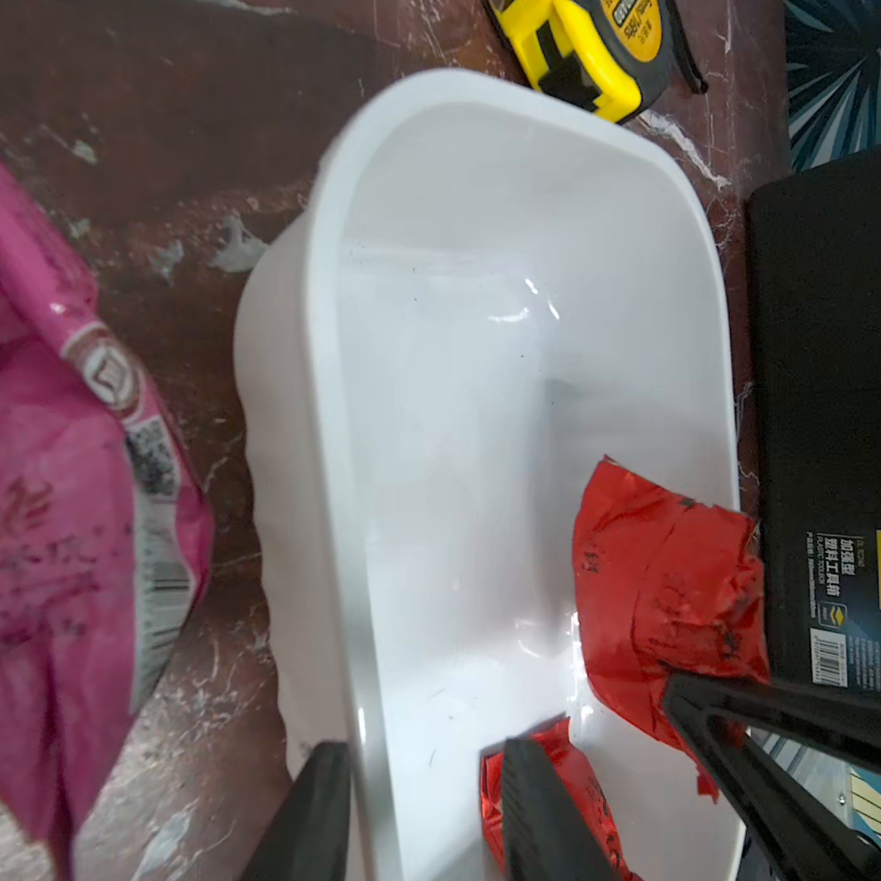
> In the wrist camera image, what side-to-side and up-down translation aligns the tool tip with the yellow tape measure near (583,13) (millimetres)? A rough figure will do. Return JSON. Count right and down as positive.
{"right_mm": 56, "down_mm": -128}
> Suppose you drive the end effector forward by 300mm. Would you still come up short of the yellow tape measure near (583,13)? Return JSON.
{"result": false}
